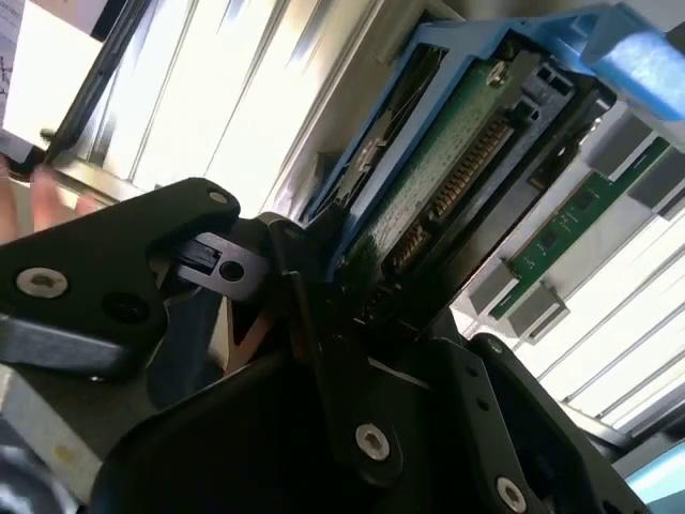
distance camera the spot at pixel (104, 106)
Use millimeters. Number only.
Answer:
241
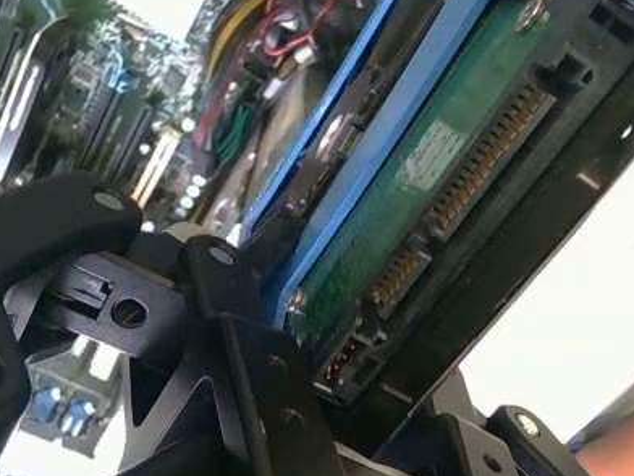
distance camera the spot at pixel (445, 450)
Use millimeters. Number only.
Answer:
95
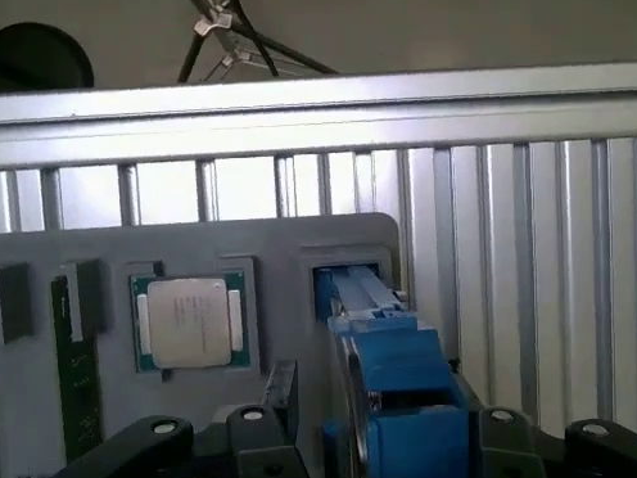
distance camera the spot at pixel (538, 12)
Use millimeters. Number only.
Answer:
1035
